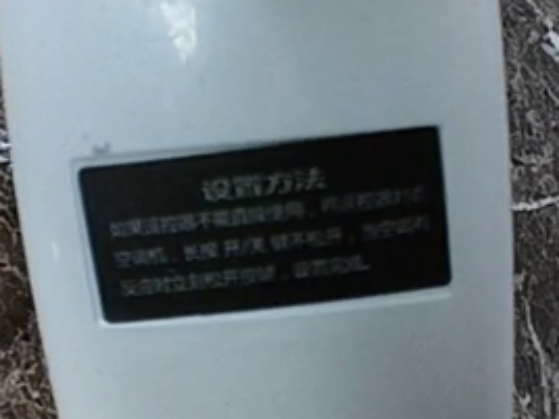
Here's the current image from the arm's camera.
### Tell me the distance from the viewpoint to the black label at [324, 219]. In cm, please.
Looks like 7.0 cm.

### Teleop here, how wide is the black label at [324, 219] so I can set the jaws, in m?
The black label at [324, 219]: about 0.016 m.

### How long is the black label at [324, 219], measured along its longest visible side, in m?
Approximately 0.036 m.

